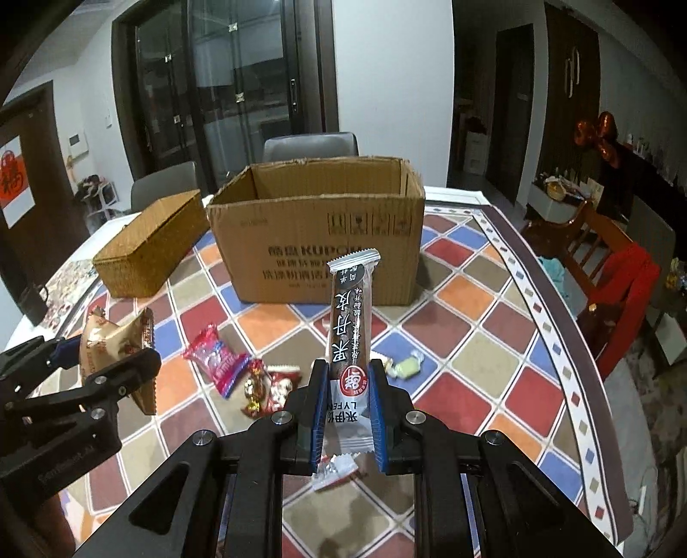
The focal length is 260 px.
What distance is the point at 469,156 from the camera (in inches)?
111.35

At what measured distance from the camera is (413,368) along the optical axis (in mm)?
259

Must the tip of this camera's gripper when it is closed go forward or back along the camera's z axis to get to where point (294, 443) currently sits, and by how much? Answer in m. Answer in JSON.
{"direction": "back", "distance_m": 0.058}

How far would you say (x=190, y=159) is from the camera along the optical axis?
146.0 cm

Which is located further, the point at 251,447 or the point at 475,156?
the point at 475,156

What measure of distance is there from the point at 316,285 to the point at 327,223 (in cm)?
8.6

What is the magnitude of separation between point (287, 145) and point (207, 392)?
91.2cm

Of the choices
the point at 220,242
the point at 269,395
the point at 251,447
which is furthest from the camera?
the point at 220,242

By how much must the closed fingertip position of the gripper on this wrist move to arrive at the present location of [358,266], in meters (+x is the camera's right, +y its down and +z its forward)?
(0.005, -0.052, 0.016)

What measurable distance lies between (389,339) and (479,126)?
3671 mm

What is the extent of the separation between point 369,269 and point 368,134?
1.328 metres

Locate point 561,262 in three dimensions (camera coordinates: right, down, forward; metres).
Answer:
(0.656, -0.100, 0.613)

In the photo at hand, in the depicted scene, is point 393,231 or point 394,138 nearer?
point 393,231

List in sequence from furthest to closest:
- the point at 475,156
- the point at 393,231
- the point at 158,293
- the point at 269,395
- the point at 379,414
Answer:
the point at 475,156, the point at 158,293, the point at 393,231, the point at 269,395, the point at 379,414

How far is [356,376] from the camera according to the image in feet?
0.367

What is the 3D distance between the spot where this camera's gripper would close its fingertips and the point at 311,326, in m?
0.194

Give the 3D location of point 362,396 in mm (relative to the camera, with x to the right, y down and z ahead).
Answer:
(6, 43, 106)

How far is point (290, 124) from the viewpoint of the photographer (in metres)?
1.252

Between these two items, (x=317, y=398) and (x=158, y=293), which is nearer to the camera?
(x=317, y=398)

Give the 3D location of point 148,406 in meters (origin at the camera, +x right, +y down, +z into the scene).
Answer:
(-0.118, 0.066, 0.114)

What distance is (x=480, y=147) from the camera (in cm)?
270.3

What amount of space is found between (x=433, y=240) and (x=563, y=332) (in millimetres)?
272

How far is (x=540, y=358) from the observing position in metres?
0.256

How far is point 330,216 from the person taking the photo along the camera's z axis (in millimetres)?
248

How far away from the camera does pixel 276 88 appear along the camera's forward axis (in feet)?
3.630

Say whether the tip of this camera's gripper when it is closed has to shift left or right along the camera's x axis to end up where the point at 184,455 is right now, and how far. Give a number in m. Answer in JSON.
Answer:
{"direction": "left", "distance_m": 0.048}

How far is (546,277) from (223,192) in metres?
0.508
